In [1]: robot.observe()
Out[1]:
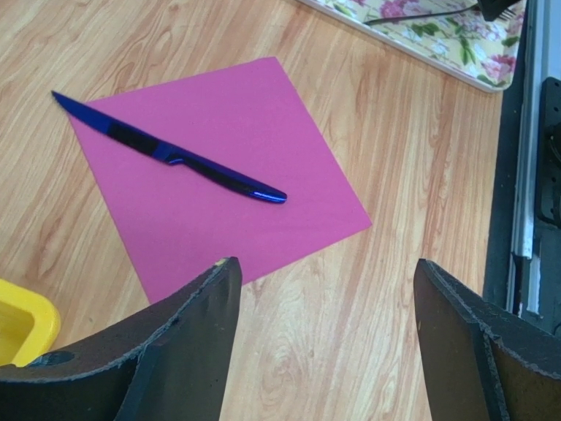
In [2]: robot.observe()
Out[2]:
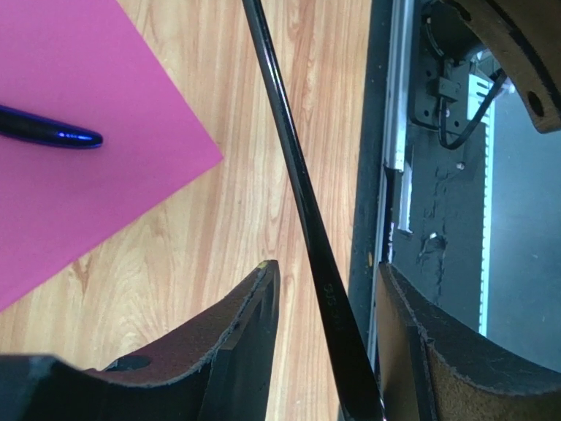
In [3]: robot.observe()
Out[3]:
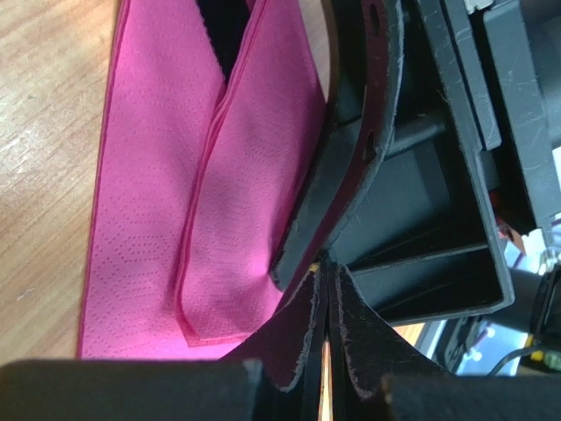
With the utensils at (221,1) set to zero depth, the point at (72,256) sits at -2 cm.
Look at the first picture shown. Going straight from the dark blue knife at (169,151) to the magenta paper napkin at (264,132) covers 9 cm.
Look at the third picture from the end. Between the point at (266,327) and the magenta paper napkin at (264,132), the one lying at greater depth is the magenta paper napkin at (264,132).
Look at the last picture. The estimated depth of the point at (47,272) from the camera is 13 cm.
